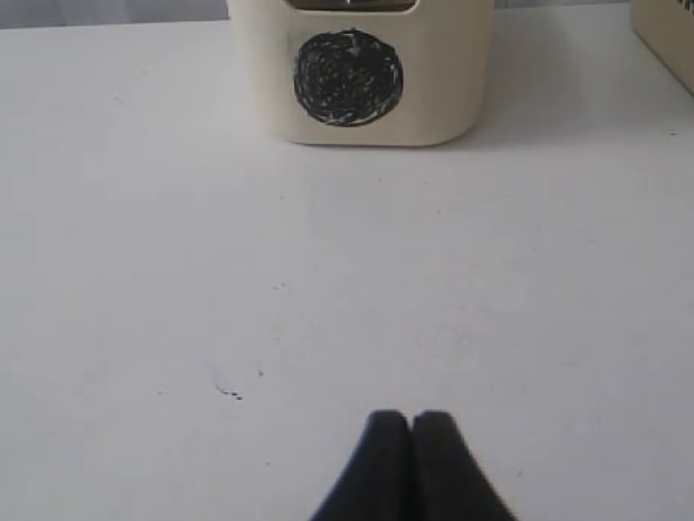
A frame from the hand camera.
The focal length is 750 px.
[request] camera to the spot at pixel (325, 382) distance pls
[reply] 13.2 inches
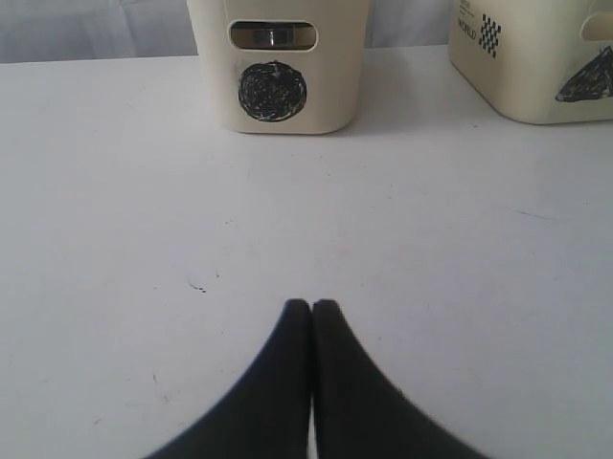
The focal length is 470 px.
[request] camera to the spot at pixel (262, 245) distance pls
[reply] 14.3 inches
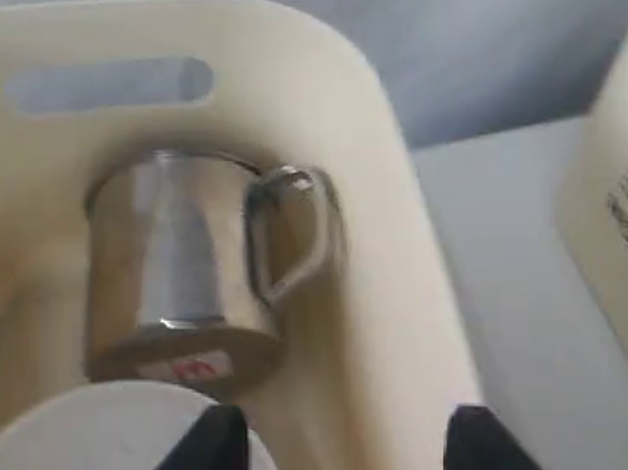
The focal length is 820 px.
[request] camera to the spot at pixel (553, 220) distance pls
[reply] 17.1 inches
